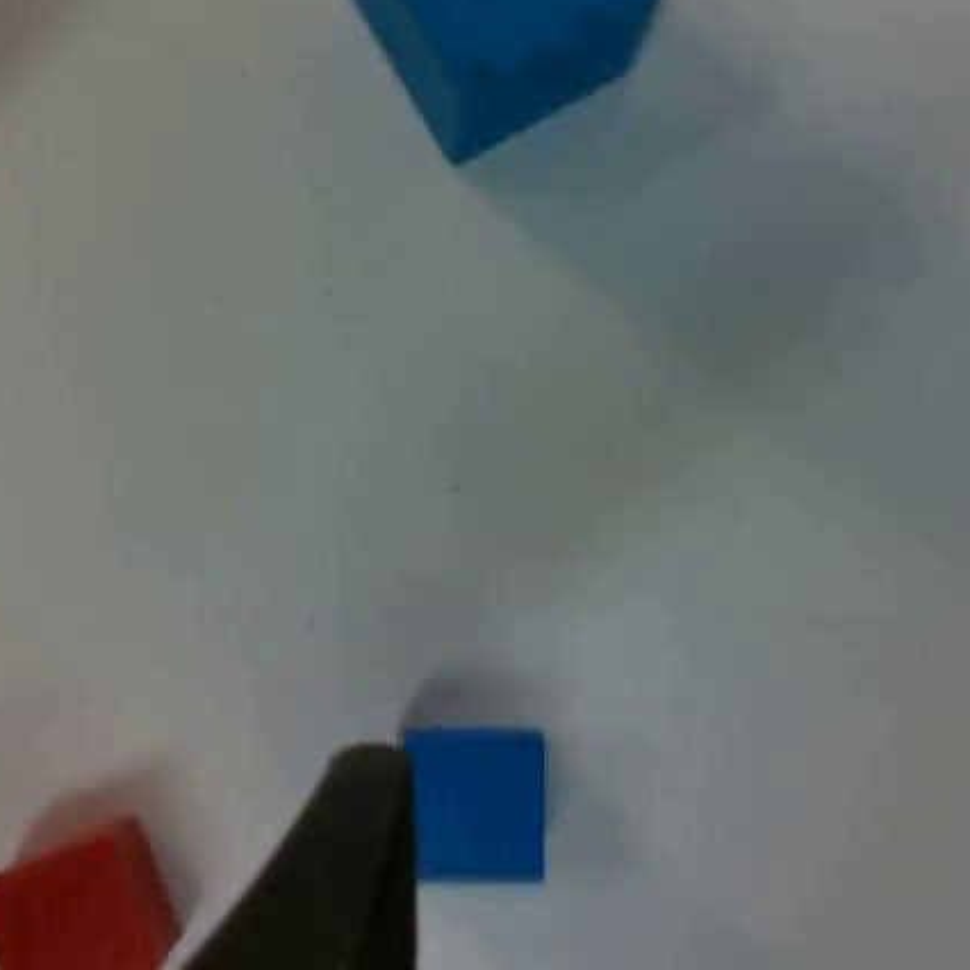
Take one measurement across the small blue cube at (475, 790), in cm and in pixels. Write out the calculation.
Physical size ≈ 2.9 cm
Edge pixels: (475, 729), (475, 880)
Size in pixels = 880 - 729 = 151 px
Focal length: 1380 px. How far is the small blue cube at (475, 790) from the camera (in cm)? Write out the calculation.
Distance from the camera = focal length × physical size / size in pixels = 1380 × 2.9 / 151 = 26.5 cm
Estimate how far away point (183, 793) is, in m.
0.30
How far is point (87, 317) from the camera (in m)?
0.31
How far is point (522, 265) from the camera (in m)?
0.32
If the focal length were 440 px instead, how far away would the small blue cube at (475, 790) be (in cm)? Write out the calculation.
Distance from the camera = focal length × physical size / size in pixels = 440 × 2.9 / 151 = 8.5 cm
